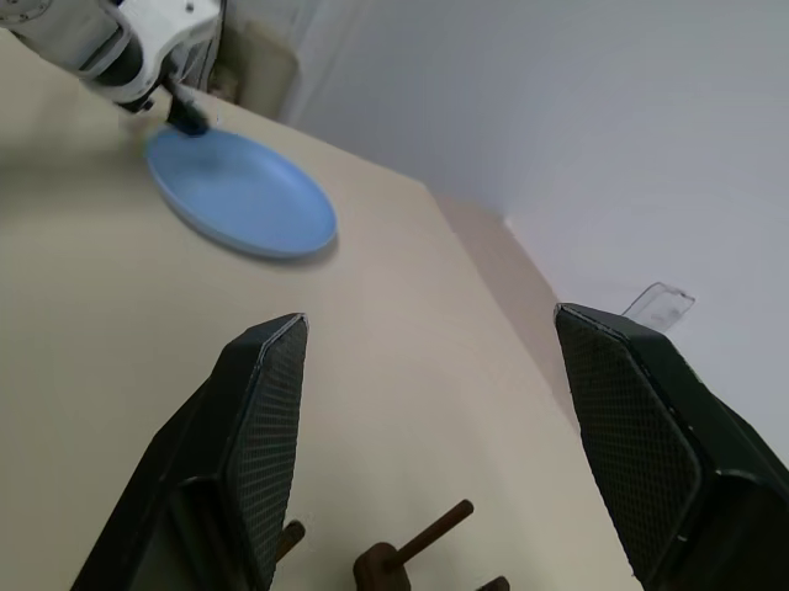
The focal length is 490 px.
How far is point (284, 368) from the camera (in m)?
0.08
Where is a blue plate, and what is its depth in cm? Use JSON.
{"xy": [280, 216], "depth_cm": 50.0}
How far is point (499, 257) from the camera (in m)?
0.78
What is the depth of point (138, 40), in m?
0.35
